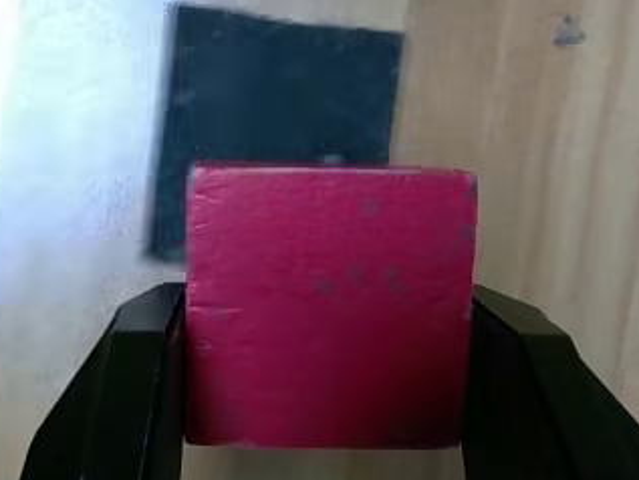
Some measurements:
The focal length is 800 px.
**Question:** What's the z-distance of the point at (398, 309) from the camera?
**Answer:** Its depth is about 4.3 inches.

**Question:** Is the point at (577, 438) nearer the camera than the point at (605, 261), or is it the reverse?
**Answer:** The point at (577, 438) is nearer.

**Question:** depth from camera for the point at (11, 39)
**Answer:** It's 6.2 inches away.

**Question:** What distance separates the point at (525, 291) from the camera?
**Answer:** I'd say 6.8 inches.

**Question:** Find the distance between the point at (410, 160) and the camera.
**Answer:** The point at (410, 160) sits about 6.7 inches away.

**Question:** Give the 3D distance separating the point at (525, 291) and the point at (577, 438).
**Answer:** 3.4 inches

